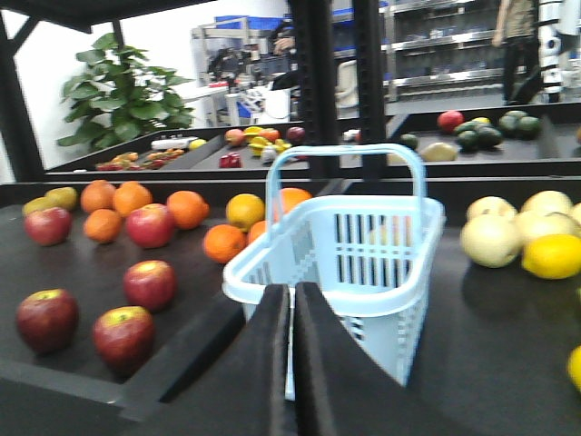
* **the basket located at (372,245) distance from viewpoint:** 63.5 cm
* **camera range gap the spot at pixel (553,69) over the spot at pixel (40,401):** 165.5 cm
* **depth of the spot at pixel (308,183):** 105.4 cm
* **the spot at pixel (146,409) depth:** 40.6 cm
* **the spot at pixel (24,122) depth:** 146.4 cm
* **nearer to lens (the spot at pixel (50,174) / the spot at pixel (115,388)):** the spot at pixel (115,388)
